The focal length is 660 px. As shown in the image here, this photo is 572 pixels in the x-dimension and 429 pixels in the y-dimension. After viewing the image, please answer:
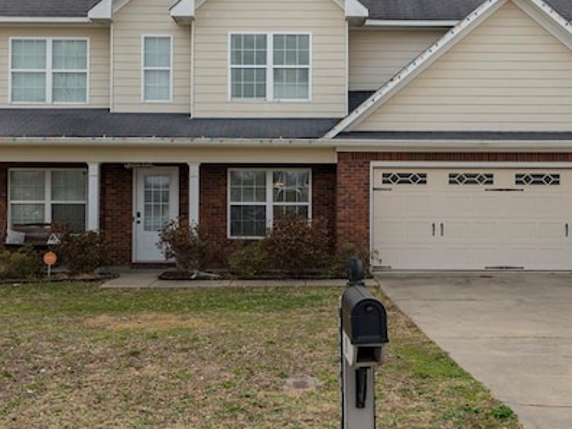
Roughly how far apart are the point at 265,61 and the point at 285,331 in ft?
27.7

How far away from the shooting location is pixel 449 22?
1535 centimetres

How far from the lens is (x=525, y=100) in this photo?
45.2 ft

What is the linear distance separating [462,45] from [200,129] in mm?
5905

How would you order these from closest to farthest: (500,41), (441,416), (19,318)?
(441,416), (19,318), (500,41)

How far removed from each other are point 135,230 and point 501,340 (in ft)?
32.0

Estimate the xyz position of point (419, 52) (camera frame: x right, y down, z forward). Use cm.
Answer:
(326, -394, 1580)

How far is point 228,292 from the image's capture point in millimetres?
11800

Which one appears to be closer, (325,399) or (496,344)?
(325,399)

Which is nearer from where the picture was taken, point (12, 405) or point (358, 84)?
point (12, 405)

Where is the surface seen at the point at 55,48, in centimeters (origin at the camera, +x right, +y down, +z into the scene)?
(-555, -401, 1588)

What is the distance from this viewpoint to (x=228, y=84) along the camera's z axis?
14.9 meters

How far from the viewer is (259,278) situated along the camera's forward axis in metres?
13.6

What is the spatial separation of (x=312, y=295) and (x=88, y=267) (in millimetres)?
5254

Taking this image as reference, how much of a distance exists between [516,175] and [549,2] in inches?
212

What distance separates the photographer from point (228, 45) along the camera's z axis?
48.8 ft

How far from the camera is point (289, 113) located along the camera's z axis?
14.9 metres

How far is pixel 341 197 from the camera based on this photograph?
13671 mm

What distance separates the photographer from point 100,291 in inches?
478

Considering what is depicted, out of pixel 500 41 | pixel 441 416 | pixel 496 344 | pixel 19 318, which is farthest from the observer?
pixel 500 41

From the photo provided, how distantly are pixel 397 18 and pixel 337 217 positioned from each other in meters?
5.33

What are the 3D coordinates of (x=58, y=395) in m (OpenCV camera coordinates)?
(-1.91, 1.51, 5.64)
